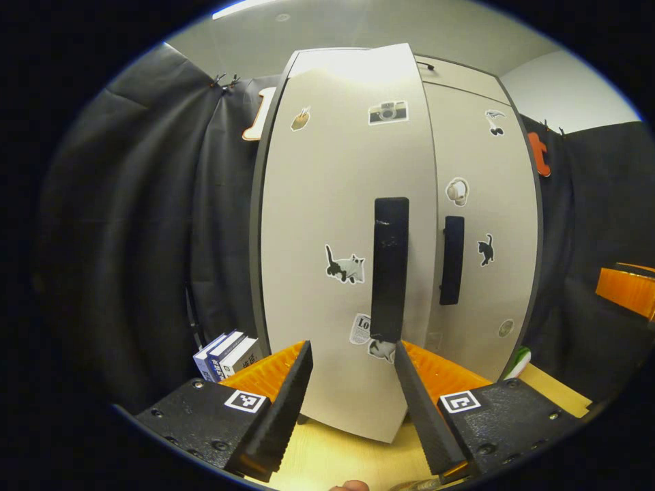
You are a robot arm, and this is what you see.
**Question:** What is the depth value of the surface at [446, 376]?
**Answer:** 3.3 inches

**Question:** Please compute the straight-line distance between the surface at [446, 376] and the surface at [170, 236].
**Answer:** 24.5 inches

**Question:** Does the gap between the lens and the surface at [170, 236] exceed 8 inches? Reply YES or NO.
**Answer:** YES

